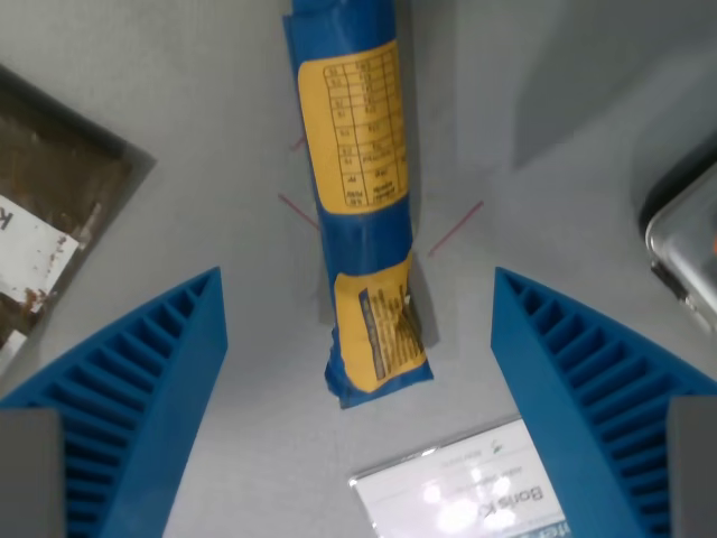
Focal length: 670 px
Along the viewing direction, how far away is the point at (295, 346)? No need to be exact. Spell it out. eleven inches
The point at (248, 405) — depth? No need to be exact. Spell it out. eleven inches
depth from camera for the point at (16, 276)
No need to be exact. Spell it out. ten inches
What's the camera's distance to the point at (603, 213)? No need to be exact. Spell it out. ten inches
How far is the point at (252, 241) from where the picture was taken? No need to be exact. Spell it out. ten inches
